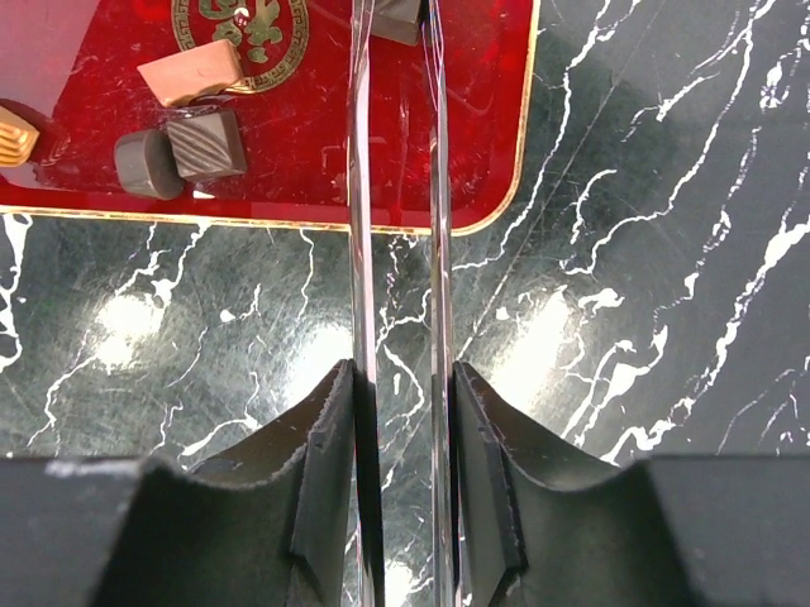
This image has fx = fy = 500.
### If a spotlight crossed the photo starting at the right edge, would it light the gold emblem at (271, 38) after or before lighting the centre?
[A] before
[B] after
[B] after

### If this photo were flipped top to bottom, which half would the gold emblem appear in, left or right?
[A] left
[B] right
[A] left

